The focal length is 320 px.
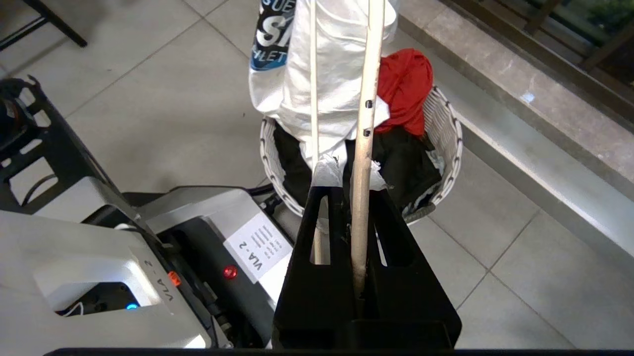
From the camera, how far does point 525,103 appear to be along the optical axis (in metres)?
0.670

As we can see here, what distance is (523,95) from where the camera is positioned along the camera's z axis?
0.675 m

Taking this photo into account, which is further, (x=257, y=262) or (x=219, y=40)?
(x=219, y=40)

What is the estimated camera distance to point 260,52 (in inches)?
17.52

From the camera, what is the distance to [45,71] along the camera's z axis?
3.521 feet

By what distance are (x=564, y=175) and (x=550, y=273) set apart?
25.9 centimetres

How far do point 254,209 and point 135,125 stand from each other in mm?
614

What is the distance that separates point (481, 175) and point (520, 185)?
10.0 cm

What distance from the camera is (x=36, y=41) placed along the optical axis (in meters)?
1.112

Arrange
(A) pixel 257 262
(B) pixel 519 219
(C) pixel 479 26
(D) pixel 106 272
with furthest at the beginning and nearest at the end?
(B) pixel 519 219 → (C) pixel 479 26 → (A) pixel 257 262 → (D) pixel 106 272

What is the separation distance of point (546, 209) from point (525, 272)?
0.590 ft

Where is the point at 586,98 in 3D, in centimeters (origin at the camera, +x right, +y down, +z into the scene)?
(55.0, -16.4, 65.5)

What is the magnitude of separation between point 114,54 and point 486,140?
1209mm

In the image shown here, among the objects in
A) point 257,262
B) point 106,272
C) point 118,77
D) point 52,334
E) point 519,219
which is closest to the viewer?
point 52,334

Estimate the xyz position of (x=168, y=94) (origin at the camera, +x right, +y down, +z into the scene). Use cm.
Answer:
(-48.1, -27.0, 103.0)

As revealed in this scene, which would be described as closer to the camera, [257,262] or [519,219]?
[257,262]

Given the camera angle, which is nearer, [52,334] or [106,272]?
[52,334]

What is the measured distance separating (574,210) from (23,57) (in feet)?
5.730

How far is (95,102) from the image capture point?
1.031 m

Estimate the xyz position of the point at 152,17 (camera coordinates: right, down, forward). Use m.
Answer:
(-0.586, -0.569, 1.129)

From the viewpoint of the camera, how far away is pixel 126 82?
1.050m

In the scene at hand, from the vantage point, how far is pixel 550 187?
805 millimetres

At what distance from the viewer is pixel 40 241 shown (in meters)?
0.278
